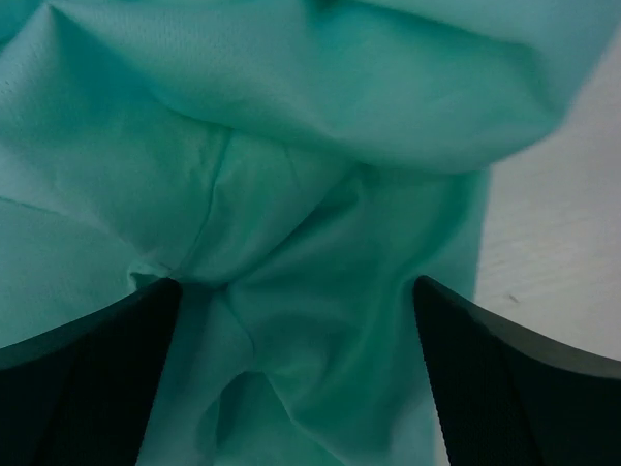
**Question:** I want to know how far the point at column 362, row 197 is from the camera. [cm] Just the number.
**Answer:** 14.4

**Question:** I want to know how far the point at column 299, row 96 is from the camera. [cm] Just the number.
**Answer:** 11.8

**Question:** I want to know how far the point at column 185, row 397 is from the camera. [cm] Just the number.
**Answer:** 13.6

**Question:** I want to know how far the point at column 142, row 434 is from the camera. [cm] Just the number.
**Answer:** 11.3

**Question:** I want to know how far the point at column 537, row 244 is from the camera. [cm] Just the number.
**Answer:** 17.0

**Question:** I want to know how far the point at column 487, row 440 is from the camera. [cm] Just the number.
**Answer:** 8.6

